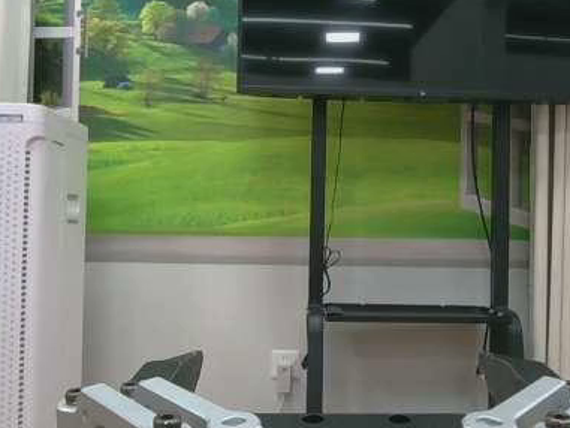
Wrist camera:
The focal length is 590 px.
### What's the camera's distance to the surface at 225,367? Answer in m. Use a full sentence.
As far as I can tell, the surface at 225,367 is 1.74m from the camera.

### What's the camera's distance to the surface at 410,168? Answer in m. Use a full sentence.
As far as I can tell, the surface at 410,168 is 1.72m from the camera.

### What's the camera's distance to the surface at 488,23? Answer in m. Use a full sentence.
As far as I can tell, the surface at 488,23 is 1.48m from the camera.

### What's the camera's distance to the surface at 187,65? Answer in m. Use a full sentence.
As far as I can tell, the surface at 187,65 is 1.77m from the camera.

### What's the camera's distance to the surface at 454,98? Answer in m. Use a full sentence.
As far as I can tell, the surface at 454,98 is 1.50m from the camera.

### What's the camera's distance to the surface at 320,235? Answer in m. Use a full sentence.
As far as I can tell, the surface at 320,235 is 1.59m from the camera.

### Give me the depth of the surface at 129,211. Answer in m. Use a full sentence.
Seen from the camera, the surface at 129,211 lies at a depth of 1.77m.

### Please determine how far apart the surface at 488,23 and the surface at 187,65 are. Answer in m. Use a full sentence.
The direct distance between the surface at 488,23 and the surface at 187,65 works out to 0.86m.

